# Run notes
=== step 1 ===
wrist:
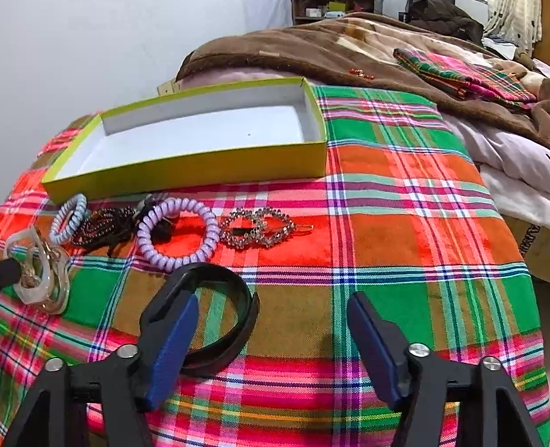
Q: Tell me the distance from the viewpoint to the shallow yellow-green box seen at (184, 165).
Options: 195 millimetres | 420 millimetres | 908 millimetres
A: 195 millimetres
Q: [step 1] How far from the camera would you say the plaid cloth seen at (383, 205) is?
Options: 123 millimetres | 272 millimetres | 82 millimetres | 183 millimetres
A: 183 millimetres
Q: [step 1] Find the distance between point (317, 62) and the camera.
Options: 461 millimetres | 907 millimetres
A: 461 millimetres
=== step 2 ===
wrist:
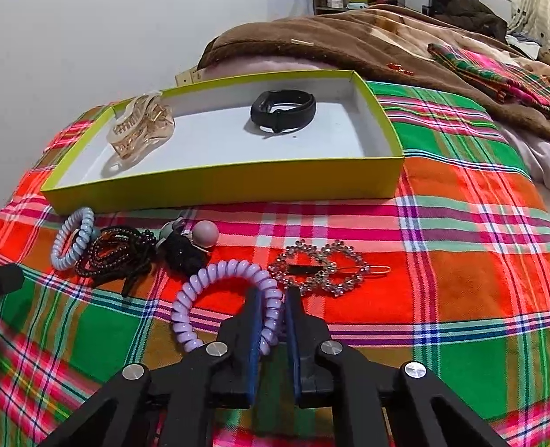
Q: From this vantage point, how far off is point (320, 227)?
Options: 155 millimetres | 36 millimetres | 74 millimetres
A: 155 millimetres
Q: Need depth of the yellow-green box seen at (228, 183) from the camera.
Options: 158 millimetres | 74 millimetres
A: 158 millimetres
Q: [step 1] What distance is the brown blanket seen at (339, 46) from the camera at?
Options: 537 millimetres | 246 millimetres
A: 537 millimetres
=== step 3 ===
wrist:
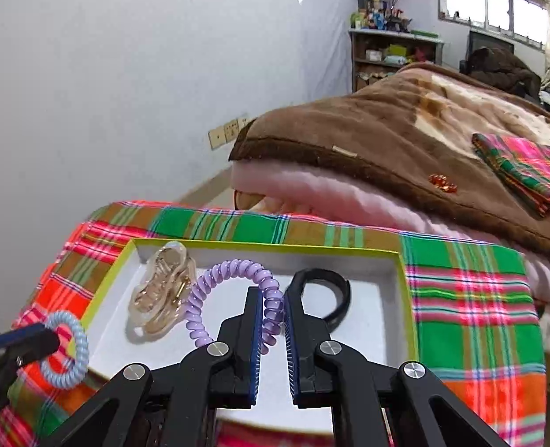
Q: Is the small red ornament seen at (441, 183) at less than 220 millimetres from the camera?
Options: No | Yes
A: No
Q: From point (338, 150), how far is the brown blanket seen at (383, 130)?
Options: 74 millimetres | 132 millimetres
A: 132 millimetres
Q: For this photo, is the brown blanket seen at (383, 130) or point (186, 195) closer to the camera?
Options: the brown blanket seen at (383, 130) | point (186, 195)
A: the brown blanket seen at (383, 130)
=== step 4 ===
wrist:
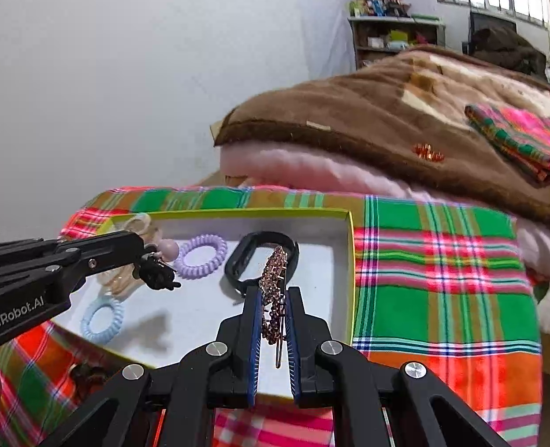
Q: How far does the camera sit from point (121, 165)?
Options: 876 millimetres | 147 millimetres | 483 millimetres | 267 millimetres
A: 876 millimetres
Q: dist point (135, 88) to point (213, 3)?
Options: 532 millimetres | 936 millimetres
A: 532 millimetres
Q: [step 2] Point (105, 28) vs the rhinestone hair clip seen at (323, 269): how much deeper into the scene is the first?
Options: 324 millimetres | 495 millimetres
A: 495 millimetres
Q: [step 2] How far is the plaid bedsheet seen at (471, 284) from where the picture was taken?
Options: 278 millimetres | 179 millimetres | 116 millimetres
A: 116 millimetres
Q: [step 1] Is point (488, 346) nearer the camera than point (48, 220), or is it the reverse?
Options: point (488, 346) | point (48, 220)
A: point (488, 346)
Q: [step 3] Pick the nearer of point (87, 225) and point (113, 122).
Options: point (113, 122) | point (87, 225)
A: point (87, 225)
